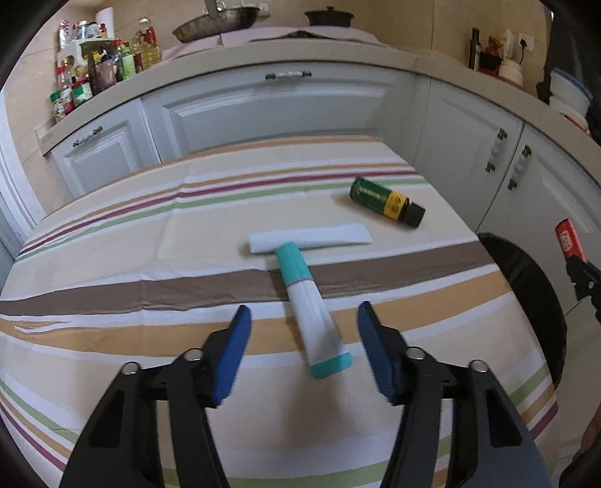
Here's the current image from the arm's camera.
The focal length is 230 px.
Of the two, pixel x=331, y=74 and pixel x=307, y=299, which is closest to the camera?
Pixel x=307, y=299

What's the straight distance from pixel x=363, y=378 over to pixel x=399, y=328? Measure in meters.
0.040 m

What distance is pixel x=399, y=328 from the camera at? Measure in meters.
0.130 m

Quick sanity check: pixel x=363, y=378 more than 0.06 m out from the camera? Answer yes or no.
Yes

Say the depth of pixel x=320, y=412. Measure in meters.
0.100 m

